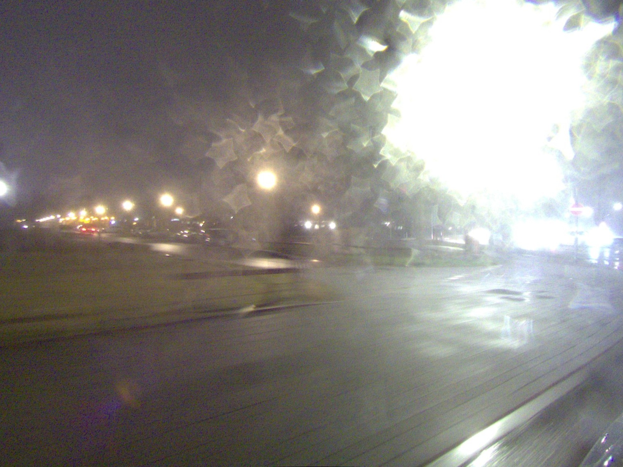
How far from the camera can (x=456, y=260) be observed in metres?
16.3

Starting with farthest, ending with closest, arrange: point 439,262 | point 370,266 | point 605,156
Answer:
1. point 605,156
2. point 439,262
3. point 370,266

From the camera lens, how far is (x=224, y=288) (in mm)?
8137

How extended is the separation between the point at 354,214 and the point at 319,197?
19.1ft

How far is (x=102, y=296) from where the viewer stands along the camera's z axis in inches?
278

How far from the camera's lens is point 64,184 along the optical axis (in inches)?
1370

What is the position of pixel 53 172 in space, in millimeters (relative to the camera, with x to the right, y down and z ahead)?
(-22847, -5164, 34599)

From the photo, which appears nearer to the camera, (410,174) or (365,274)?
(365,274)

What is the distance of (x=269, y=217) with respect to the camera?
43485 mm

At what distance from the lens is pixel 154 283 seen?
338 inches

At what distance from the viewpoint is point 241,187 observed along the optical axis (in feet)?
165

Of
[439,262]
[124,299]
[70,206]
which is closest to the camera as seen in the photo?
[124,299]

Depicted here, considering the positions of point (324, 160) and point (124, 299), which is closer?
point (124, 299)

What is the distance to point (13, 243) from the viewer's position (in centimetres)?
1890

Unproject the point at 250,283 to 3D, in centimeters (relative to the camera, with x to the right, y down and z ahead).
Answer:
(-144, 113, 912)

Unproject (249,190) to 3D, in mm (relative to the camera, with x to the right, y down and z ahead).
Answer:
(-7755, -5222, 48238)

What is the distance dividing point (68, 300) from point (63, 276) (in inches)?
153

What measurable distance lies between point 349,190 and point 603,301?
32.4 meters

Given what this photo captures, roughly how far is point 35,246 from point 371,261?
16911mm

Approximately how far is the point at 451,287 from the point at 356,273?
347cm

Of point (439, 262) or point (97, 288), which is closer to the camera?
point (97, 288)

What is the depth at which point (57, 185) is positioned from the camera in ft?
113

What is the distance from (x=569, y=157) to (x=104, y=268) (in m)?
20.4
